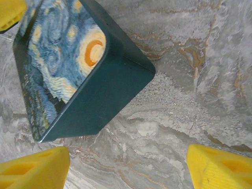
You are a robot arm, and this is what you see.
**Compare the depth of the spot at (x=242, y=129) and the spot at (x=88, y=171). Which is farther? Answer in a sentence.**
Comparing the spot at (x=88, y=171) and the spot at (x=242, y=129), the more distant object is the spot at (x=88, y=171).

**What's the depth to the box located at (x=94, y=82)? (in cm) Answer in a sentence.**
In camera coordinates, the box located at (x=94, y=82) has a depth of 11.9 cm.

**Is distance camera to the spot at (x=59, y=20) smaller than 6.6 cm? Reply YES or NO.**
NO

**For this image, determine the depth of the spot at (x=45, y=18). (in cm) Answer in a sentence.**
The estimated depth of the spot at (x=45, y=18) from the camera is 16.8 cm.

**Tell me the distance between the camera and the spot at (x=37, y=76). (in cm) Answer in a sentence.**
In camera coordinates, the spot at (x=37, y=76) has a depth of 16.3 cm.

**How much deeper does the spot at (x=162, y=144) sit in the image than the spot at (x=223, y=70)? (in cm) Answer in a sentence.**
The additional distance from the camera to the spot at (x=162, y=144), beyond the spot at (x=223, y=70), is 2.3 cm.

